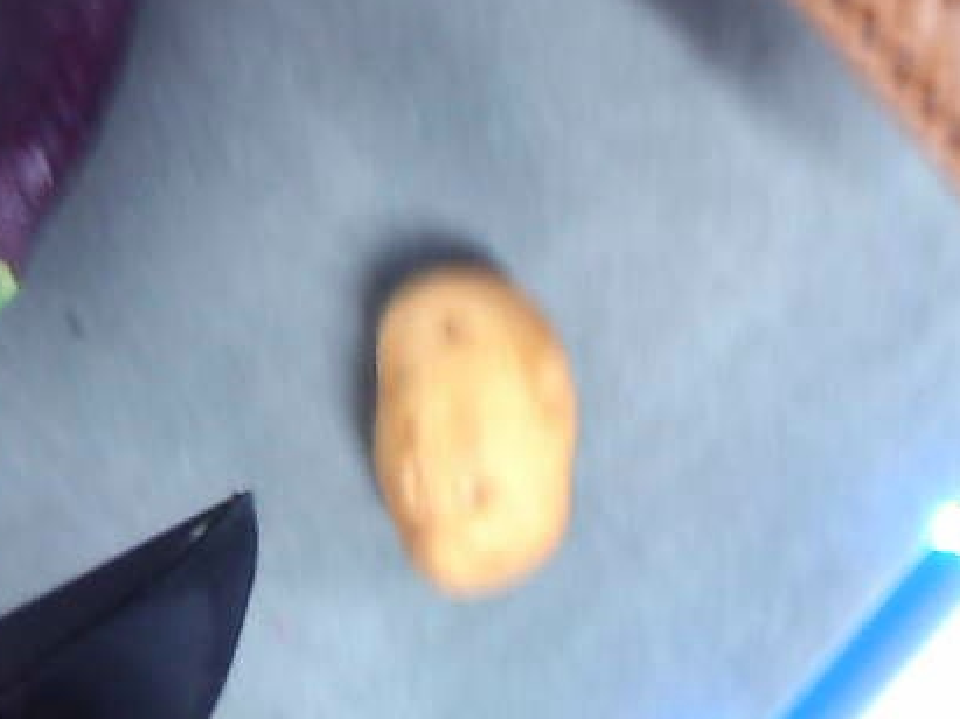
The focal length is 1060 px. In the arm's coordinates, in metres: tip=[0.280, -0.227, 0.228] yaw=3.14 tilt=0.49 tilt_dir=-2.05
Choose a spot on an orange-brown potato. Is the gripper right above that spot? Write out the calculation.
Orange-brown potato: at (472, 423)
Spot straight below the gripper: (475, 452)
Offset right in the image ≈ -0.001 m
Offset up in the image ≈ 0.008 m
Image right, in the arm's axes = (cos(yaw), sin(yaw)) = (cos(3.14), sin(3.14)) = (-1.000, 0.002)
Image up, in the arm's axes = (-sin(yaw), cos(yaw)) = (-0.002, -1.000)
Move = offset right · image right + offset up · image up = -0.001 · (-1.000, 0.002) + 0.008 · (-0.002, -1.000) = (0.001, -0.008) m
Goal = tip + move = (0.280, -0.227) + (0.001, -0.008) = (0.281, -0.235) m
Length of the move = √(0.001² + (-0.008)²) = 0.008 m
Lined up (within 0.02 m)? 0.008 < 0.02, so yes
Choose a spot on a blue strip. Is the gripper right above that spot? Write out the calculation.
Blue strip: at (879, 680)
Spot straight below the gripper: (475, 452)
Offset right in the image ≈ 0.152 m
Offset up in the image ≈ -0.088 m
Image right, in the arm's axes = (cos(yaw), sin(yaw)) = (cos(3.14), sin(3.14)) = (-1.000, 0.002)
Image up, in the arm's axes = (-sin(yaw), cos(yaw)) = (-0.002, -1.000)
Move = offset right · image right + offset up · image up = 0.152 · (-1.000, 0.002) + (-0.088) · (-0.002, -1.000) = (-0.152, 0.088) m
Goal = tip + move = (0.280, -0.227) + (-0.152, 0.088) = (0.128, -0.139) m
Length of the move = √((-0.152)² + 0.088²) = 0.176 m
Lined up (within 0.02 m)? 0.176 ≥ 0.02, so no
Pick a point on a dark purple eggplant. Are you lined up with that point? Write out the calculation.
Dark purple eggplant: at (36, 31)
Spot straight below the gripper: (475, 452)
Offset right in the image ≈ -0.115 m
Offset up in the image ≈ 0.114 m
Image right, in the arm's axes = (cos(yaw), sin(yaw)) = (cos(3.14), sin(3.14)) = (-1.000, 0.002)
Image up, in the arm's axes = (-sin(yaw), cos(yaw)) = (-0.002, -1.000)
Move = offset right · image right + offset up · image up = -0.115 · (-1.000, 0.002) + 0.114 · (-0.002, -1.000) = (0.115, -0.114) m
Goal = tip + move = (0.280, -0.227) + (0.115, -0.114) = (0.395, -0.341) m
Length of the move = √(0.115² + (-0.114)²) = 0.162 m
Lined up (within 0.02 m)? 0.162 ≥ 0.02, so no
